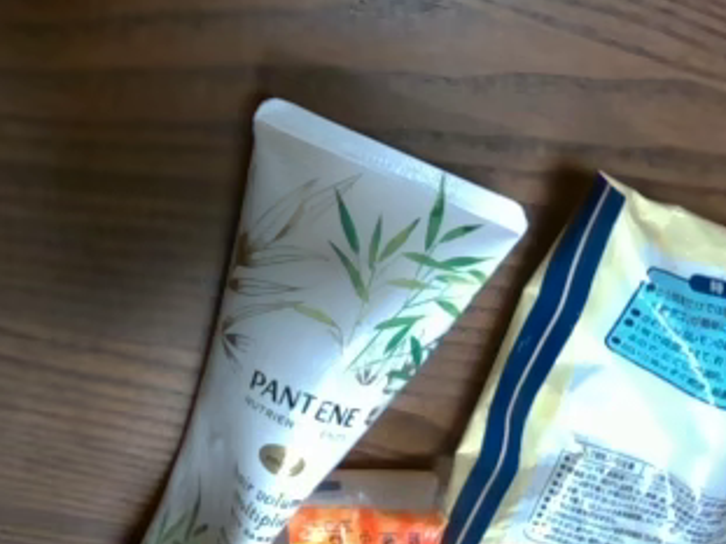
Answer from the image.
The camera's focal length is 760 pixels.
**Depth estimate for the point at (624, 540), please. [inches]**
Around 9.6 inches

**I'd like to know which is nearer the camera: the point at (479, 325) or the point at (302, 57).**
The point at (302, 57)

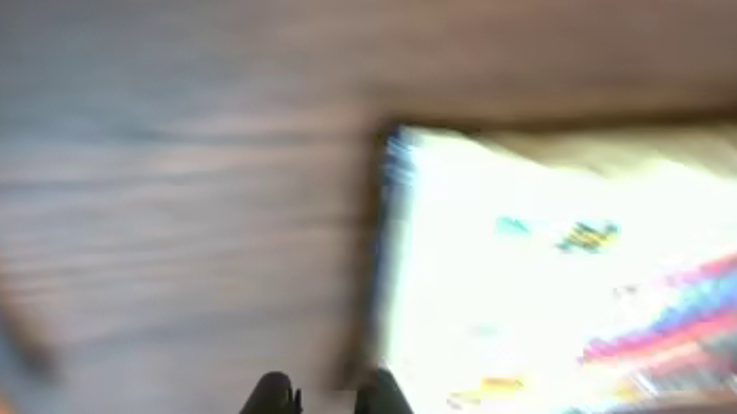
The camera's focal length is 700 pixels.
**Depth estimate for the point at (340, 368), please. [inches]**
Around 9.9 inches

